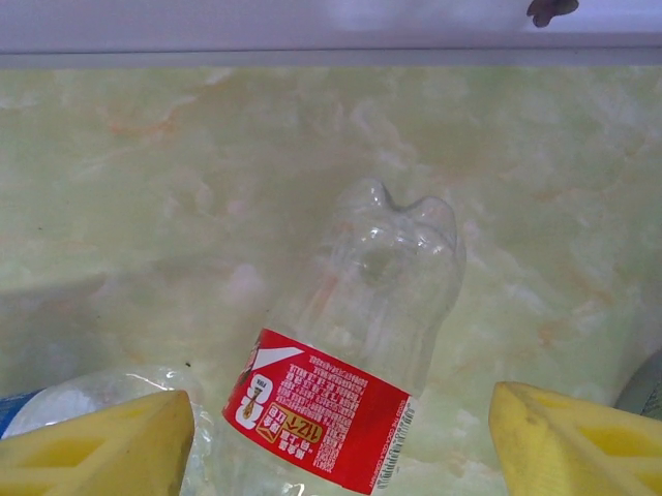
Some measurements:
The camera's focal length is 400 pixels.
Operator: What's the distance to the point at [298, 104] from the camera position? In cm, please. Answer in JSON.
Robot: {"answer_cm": 21.0}
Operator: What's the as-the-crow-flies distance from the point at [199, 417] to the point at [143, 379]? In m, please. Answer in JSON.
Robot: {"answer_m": 0.028}
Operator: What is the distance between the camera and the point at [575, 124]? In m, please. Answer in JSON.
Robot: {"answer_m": 0.234}
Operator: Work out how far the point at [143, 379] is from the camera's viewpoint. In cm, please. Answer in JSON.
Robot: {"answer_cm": 16.5}
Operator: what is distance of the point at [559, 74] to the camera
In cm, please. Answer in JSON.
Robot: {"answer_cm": 24.2}
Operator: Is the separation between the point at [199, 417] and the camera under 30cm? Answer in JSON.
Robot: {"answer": true}
